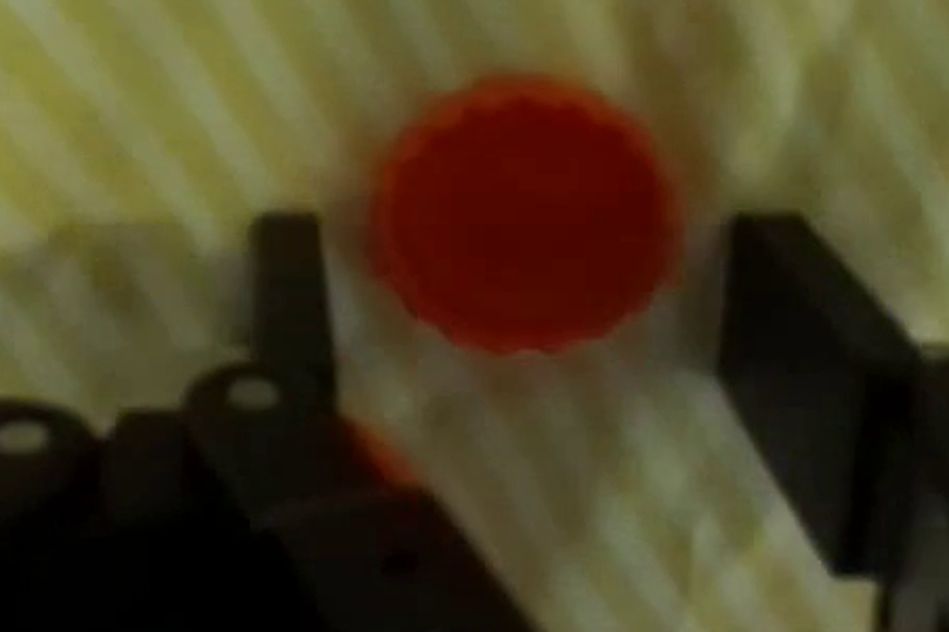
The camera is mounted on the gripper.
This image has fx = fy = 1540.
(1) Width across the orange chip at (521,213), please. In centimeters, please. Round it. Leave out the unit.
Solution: 3
